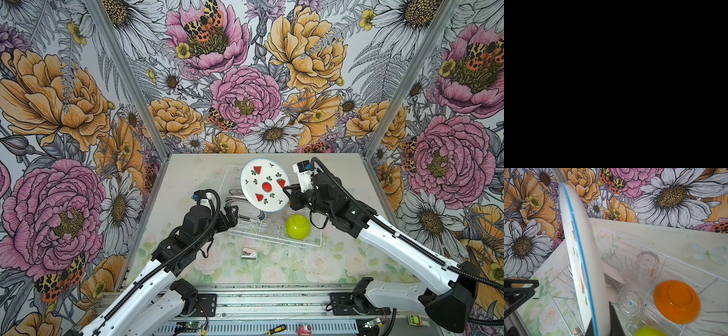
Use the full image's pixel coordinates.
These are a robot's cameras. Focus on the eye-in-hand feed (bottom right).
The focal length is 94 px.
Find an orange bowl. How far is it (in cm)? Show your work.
Pixel: (677, 301)
Edges: (667, 319), (686, 284)
Apparent span = √((686 − 667)² + (319 − 284)²) = 40 px
Physical span ≈ 10.6 cm
Distance from the camera = focal length × physical span / apparent span = 94 × 10.6 / 40 = 24.9 cm
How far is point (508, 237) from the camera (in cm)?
49.6
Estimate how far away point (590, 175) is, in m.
0.520
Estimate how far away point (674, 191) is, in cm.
38.5
